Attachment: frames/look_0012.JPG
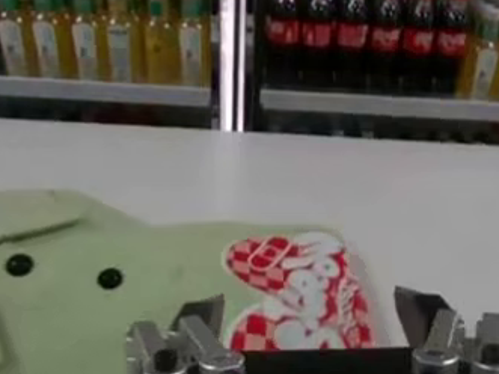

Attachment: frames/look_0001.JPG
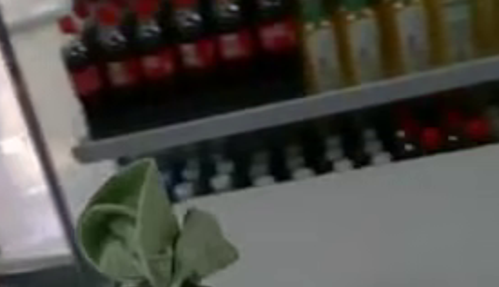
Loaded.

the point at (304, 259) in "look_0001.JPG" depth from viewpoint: 20 inches
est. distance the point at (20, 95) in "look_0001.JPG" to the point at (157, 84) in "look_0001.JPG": 10 inches
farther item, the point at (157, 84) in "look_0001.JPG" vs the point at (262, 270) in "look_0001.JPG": the point at (157, 84) in "look_0001.JPG"
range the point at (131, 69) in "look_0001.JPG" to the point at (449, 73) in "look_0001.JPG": 21 inches
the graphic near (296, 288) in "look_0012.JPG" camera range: 13 inches
